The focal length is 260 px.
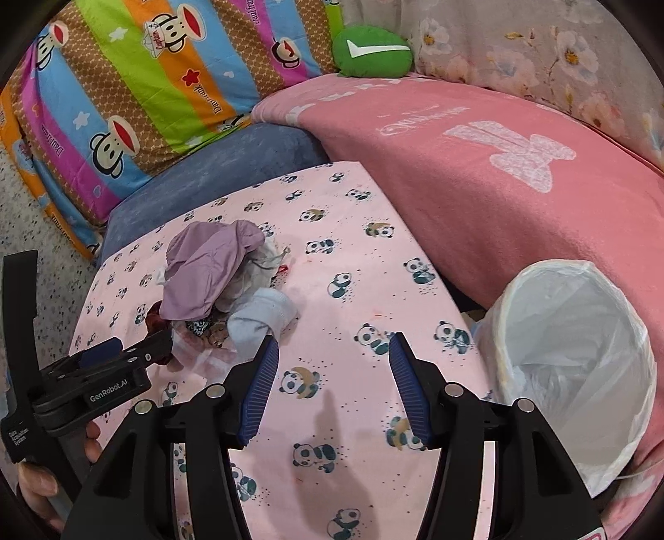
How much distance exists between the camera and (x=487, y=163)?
29.2 centimetres

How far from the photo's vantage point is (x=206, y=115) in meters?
0.710

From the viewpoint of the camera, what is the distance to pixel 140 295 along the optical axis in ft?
1.080

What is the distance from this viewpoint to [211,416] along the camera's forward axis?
63 millimetres

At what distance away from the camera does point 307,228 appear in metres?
0.336

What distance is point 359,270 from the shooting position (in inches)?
10.85

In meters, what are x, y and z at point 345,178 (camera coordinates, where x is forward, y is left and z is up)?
(0.403, -0.020, 0.167)

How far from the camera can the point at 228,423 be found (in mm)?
65

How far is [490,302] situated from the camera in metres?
0.372

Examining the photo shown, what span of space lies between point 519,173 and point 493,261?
13.9cm

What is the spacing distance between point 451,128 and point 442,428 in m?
0.488

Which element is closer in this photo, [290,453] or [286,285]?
[290,453]

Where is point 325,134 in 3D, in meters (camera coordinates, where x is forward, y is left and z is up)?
(0.557, 0.020, 0.355)

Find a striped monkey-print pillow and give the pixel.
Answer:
(125,92)

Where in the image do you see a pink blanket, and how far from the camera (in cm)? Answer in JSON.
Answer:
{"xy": [518, 179], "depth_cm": 26.4}

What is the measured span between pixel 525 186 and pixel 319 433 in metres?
0.370

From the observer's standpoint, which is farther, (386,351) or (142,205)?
(142,205)

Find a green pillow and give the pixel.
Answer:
[373,52]

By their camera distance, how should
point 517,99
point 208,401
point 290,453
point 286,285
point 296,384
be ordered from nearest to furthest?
1. point 208,401
2. point 290,453
3. point 296,384
4. point 286,285
5. point 517,99

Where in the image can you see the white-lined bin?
[580,365]

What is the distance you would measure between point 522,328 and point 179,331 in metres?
0.427
